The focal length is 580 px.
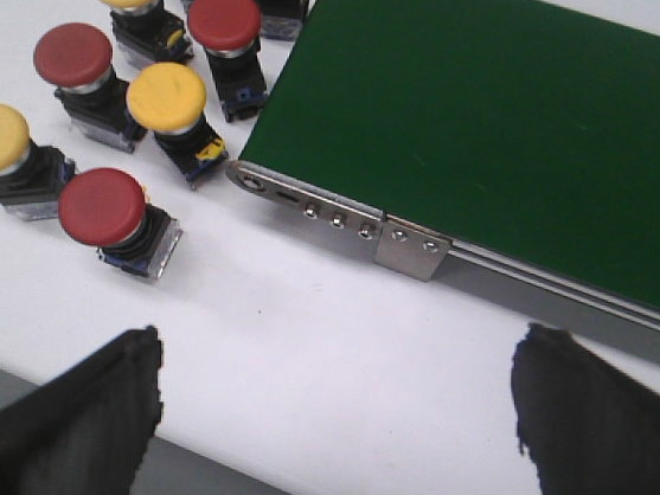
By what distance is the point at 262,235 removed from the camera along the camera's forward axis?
342 mm

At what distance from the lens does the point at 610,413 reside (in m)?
0.086

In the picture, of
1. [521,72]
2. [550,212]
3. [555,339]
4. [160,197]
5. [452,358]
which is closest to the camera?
[555,339]

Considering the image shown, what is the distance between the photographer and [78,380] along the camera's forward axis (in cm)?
9.0

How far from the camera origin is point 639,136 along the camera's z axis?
0.936ft

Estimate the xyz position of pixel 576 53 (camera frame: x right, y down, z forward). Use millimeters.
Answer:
(129, -101, 300)

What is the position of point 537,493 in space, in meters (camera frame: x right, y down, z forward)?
(0.105, 0.125, 0.299)

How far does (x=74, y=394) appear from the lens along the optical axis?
0.280 feet

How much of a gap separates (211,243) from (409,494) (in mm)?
173

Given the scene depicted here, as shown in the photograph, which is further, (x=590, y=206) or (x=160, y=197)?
(x=160, y=197)

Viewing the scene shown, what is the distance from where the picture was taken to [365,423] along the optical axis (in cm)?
31.0

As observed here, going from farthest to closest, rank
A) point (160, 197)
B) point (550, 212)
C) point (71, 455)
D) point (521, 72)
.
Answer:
point (160, 197), point (521, 72), point (550, 212), point (71, 455)

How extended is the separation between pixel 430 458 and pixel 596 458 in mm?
229

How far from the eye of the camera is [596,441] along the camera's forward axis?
0.090 metres

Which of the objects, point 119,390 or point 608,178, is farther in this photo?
point 608,178

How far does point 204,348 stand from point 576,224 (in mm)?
202

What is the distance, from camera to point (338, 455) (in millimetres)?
305

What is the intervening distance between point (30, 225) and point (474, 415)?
0.273 metres

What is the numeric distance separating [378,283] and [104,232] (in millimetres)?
149

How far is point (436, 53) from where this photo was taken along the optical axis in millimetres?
300

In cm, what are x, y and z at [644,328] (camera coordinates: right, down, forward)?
(17.7, 4.6, 32.7)

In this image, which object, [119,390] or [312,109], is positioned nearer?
[119,390]
